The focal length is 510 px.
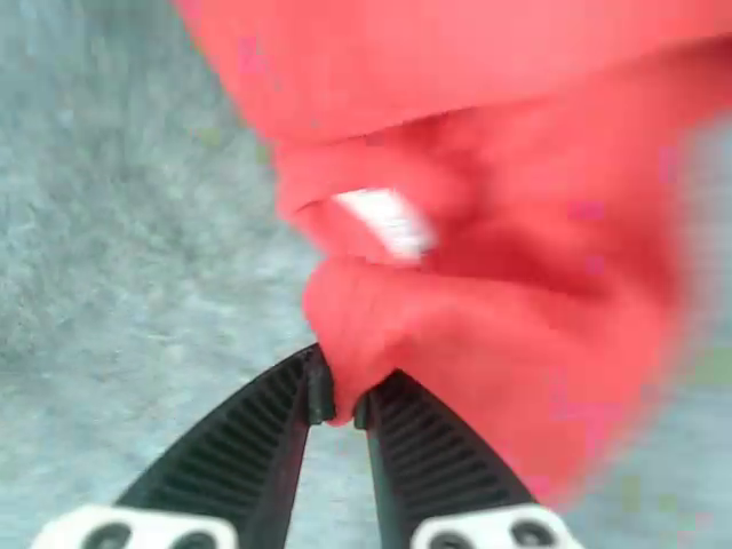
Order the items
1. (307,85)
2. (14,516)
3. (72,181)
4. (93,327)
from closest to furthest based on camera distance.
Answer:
(307,85) → (72,181) → (93,327) → (14,516)

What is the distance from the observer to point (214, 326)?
18.7 centimetres

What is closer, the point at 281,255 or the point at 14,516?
the point at 281,255

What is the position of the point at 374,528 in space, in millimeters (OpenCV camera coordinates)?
(-1, 112, 227)

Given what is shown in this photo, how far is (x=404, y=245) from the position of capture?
0.16 m

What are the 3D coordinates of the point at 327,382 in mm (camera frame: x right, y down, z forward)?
(-12, 26, 123)

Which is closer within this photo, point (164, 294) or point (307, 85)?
point (307, 85)

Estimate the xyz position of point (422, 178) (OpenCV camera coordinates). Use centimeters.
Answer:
(1.3, -2.8, 15.0)

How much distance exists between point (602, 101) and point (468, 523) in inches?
4.61

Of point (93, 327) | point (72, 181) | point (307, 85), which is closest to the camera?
point (307, 85)

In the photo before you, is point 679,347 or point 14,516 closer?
point 679,347

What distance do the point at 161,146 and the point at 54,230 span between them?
0.158 feet

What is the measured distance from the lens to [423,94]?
5.77 inches

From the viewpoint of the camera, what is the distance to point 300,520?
8.84 inches

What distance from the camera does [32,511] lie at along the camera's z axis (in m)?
0.22

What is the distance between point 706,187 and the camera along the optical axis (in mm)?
169

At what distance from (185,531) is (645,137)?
0.479ft

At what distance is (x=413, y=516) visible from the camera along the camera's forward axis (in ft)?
0.27

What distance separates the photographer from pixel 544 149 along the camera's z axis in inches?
5.74

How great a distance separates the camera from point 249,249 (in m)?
0.18

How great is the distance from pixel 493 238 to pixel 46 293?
0.503 feet

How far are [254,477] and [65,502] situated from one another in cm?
18.1

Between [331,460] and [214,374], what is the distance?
60mm
